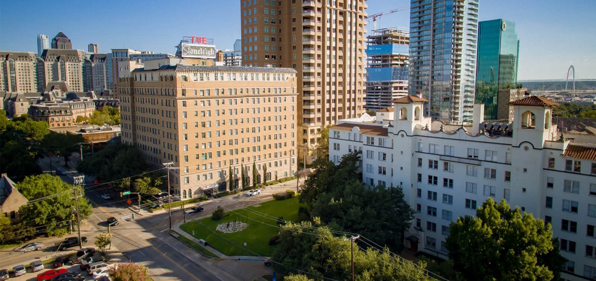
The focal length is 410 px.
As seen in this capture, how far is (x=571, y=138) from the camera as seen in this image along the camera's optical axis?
56.1m

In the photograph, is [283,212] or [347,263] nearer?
[347,263]

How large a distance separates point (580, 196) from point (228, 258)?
47.2 metres

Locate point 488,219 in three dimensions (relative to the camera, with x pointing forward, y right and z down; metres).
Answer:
(44.28, 20.79, 8.57)

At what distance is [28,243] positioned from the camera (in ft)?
220

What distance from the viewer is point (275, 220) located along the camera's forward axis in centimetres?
7506

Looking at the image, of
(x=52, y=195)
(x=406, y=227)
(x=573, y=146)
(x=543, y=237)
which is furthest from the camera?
(x=52, y=195)

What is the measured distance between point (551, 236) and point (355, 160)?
109 ft

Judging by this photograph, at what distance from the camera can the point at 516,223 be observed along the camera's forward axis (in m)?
42.0

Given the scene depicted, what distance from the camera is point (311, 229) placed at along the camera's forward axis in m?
49.7

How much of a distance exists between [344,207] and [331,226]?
6042 millimetres

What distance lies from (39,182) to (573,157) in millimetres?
81554

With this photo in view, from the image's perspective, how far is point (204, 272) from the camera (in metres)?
57.2

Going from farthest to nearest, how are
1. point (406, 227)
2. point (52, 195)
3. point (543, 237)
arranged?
point (52, 195) → point (406, 227) → point (543, 237)

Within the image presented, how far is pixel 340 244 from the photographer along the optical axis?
1779 inches

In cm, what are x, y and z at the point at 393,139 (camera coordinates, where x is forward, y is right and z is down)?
(6475, 1526, -24)

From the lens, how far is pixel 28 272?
5722 centimetres

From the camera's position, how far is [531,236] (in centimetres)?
4131

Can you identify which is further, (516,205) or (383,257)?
(516,205)

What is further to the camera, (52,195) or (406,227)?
(52,195)

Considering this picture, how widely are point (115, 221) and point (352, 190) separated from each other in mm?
47057

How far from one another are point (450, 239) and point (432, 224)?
13.8m

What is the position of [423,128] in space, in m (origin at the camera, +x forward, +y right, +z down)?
(61.38, 18.97, -1.80)
